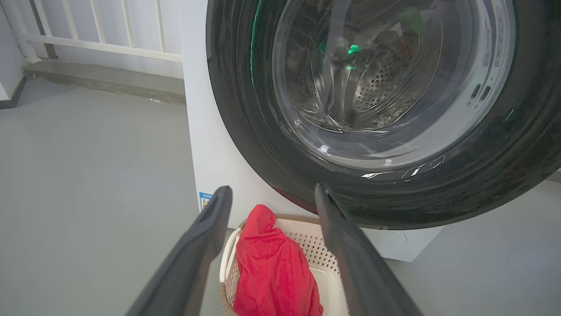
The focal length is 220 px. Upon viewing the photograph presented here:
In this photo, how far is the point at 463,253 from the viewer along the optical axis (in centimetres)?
61.9

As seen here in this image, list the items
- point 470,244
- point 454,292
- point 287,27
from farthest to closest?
point 470,244
point 454,292
point 287,27

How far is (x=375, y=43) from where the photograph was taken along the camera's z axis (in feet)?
1.049

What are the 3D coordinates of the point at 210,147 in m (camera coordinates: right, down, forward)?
(-0.133, -0.008, 0.427)

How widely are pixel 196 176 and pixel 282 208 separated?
0.203 metres

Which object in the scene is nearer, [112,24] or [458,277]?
[458,277]

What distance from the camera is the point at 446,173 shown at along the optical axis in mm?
334

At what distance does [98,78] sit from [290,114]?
125.3 cm

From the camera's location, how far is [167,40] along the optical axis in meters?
1.045

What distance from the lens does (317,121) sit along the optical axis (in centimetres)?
39.2

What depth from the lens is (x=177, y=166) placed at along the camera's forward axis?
0.752m

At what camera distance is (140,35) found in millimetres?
1046

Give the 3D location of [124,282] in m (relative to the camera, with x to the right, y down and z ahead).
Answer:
(-0.322, 0.277, 0.440)

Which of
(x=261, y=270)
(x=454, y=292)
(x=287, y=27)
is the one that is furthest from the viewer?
(x=454, y=292)

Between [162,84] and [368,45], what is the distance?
1126mm

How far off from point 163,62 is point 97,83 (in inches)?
13.68

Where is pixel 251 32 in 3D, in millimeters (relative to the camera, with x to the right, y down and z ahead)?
(-36, -164, 296)

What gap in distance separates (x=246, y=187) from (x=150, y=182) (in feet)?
1.297

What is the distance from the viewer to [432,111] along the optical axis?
0.348 m

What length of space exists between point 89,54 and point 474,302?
1941 millimetres

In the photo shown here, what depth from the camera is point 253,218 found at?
432 millimetres

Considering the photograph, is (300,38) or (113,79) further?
(113,79)

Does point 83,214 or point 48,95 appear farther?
point 48,95
